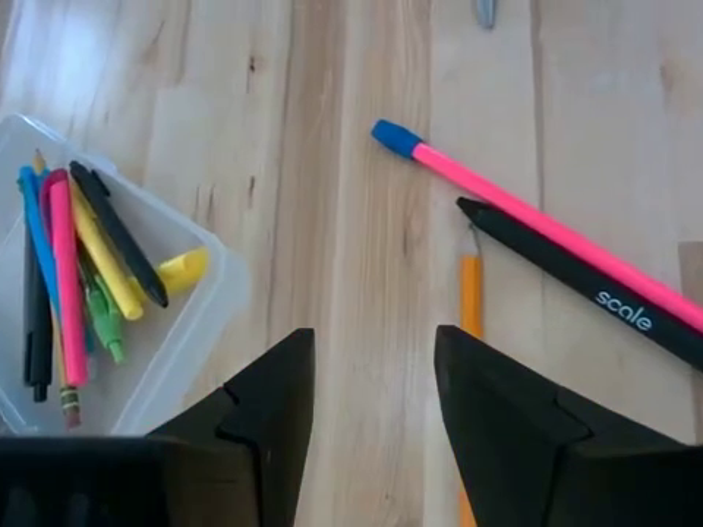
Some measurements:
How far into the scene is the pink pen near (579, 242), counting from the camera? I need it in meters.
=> ~0.173 meters
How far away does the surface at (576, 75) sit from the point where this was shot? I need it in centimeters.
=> ~19.3 centimeters
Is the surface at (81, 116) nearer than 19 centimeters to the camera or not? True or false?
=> false
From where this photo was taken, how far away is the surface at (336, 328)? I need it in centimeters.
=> ~21.0 centimeters
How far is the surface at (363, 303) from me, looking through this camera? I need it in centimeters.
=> ~20.7 centimeters
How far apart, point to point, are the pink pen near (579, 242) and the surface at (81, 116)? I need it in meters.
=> ~0.323 meters
